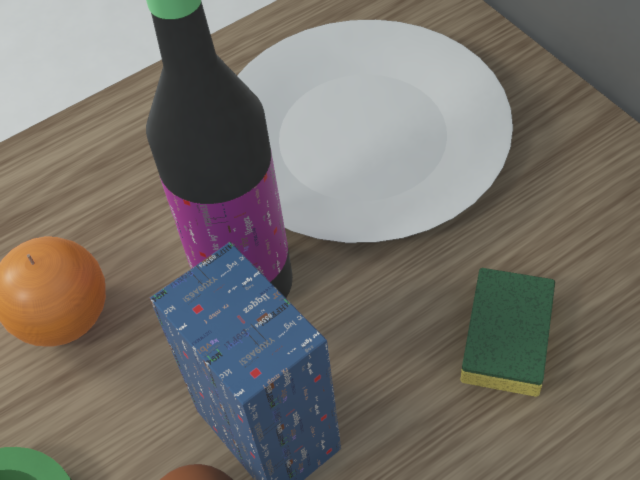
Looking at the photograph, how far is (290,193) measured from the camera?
30.42 inches

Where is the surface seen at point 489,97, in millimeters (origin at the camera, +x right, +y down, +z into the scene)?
(148, -124, 807)

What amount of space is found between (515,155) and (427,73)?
0.117 meters

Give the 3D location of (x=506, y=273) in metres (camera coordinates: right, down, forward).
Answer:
(0.140, 0.025, 0.694)

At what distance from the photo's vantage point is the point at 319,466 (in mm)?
642

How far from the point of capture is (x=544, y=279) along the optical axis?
689 millimetres

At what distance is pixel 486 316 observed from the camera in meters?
0.674

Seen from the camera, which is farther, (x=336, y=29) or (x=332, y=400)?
(x=336, y=29)

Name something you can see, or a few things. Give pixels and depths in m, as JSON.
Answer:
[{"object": "plate", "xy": [378, 128], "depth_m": 0.814}, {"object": "box", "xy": [252, 366], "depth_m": 0.513}]

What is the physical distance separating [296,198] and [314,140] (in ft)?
0.228

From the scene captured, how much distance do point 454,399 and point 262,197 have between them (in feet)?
0.668

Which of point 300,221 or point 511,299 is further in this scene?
point 300,221

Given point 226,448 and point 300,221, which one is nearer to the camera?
point 226,448

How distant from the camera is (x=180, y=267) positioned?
74.9 centimetres

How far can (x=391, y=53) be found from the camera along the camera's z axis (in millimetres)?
857

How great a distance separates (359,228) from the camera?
0.738 meters

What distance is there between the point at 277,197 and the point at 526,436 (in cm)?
24.1

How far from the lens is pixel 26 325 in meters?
0.664
